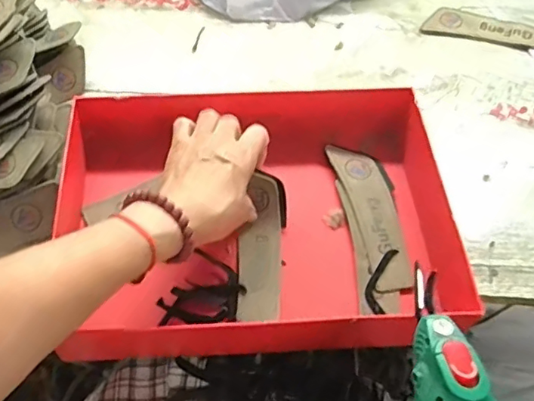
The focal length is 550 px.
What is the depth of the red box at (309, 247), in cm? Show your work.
Opposite edges: (52, 231), (451, 212)
True span ~ 35.8 cm
Apparent span = sqrt((451 - 52)**2 + (231 - 212)**2) = 399 px
Distance = focal length * true span / apparent span = 550 * 35.8 / 399 = 49.3 cm
